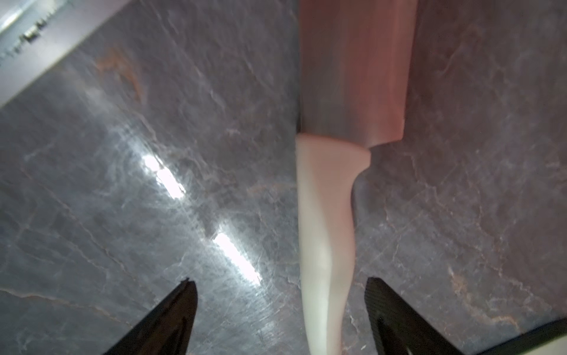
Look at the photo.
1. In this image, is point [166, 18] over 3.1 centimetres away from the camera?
Yes
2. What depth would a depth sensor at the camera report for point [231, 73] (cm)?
Its depth is about 8.1 centimetres.
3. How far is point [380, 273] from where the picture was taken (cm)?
13.6 centimetres from the camera.
